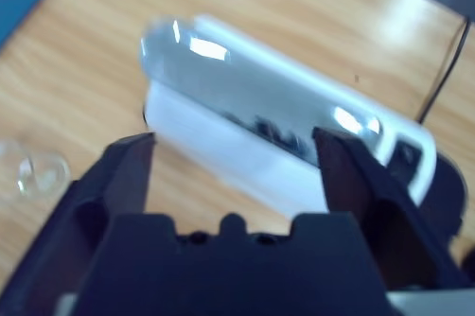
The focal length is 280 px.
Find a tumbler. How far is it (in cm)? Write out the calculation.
Position in the image: (21, 174)
Opposite edges: (17, 142), (20, 202)
Span in pixels = √((20 - 17)² + (202 - 142)²) = 60 px
Physical span ≈ 8.3 cm
Depth = focal length · physical span / span in pixels = 280 · 8.3 / 60 = 38.7 cm
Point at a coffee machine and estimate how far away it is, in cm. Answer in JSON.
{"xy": [272, 136], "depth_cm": 18.2}
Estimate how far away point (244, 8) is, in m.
0.441
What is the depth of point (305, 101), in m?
0.185
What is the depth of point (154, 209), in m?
0.384
